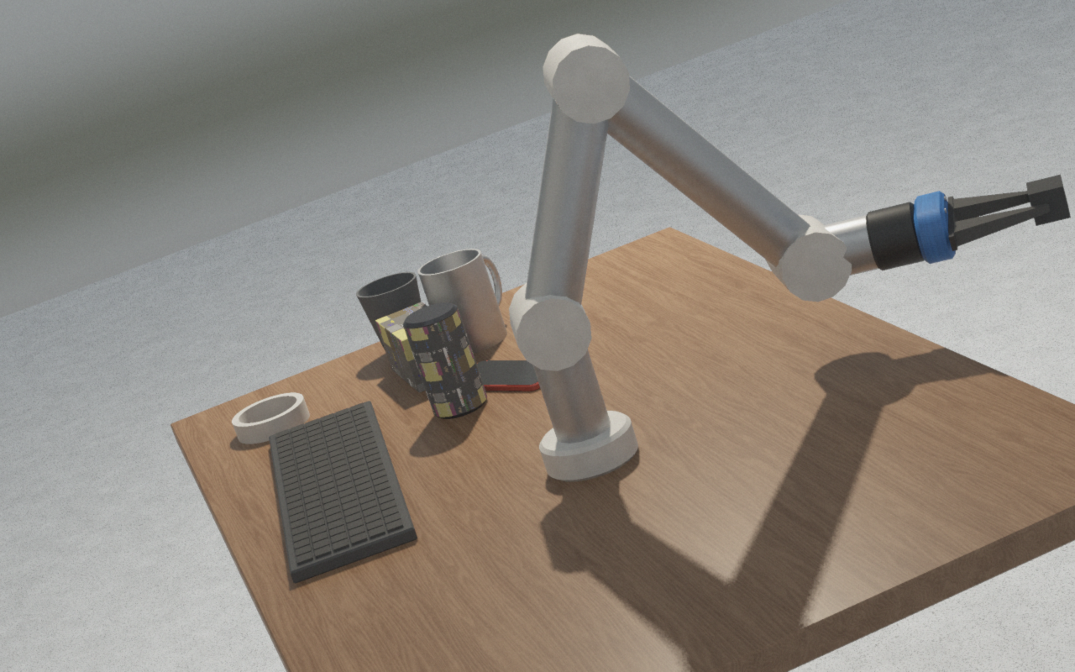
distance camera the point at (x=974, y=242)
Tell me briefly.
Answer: Roughly 4.31 m from the viewpoint.
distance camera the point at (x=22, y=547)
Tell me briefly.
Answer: Roughly 4.32 m from the viewpoint.
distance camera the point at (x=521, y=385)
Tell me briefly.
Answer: Roughly 2.19 m from the viewpoint.
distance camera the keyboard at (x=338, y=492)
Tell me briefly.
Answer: Roughly 2.03 m from the viewpoint.
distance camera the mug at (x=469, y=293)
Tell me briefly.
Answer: Roughly 2.36 m from the viewpoint.
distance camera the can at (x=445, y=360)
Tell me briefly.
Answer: Roughly 2.15 m from the viewpoint.
